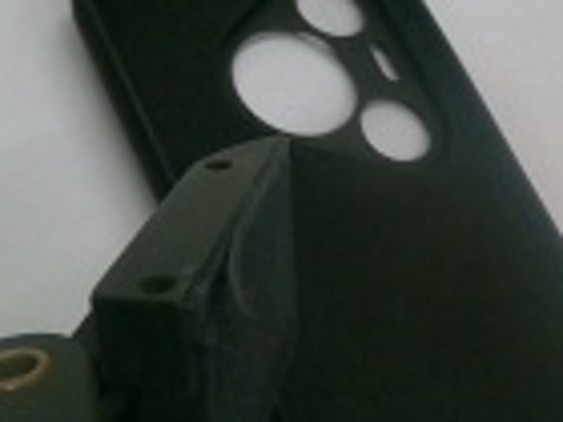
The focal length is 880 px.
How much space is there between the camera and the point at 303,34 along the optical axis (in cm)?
21.0

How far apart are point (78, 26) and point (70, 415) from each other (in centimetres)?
13.6

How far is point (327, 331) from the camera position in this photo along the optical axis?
6.79 inches

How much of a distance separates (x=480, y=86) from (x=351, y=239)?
6.2cm

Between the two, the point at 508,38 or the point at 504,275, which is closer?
the point at 504,275

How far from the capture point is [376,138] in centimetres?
20.1

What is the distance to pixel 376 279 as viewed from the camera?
181 millimetres

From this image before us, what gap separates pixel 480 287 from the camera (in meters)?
0.186

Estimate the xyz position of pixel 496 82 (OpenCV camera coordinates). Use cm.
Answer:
(5.6, -3.4, 22.1)

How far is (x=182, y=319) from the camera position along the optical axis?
2.87 inches

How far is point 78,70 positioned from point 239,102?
33 millimetres

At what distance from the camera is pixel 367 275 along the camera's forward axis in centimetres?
18.1

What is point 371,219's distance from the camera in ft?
0.617

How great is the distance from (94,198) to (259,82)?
47 mm

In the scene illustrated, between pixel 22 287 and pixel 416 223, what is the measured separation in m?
0.080

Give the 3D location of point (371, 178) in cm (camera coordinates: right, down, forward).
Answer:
(2.1, -0.7, 19.3)

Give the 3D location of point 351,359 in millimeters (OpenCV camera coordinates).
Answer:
(14, 29, 171)

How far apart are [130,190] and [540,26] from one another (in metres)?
0.125

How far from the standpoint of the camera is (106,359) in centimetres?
7.6
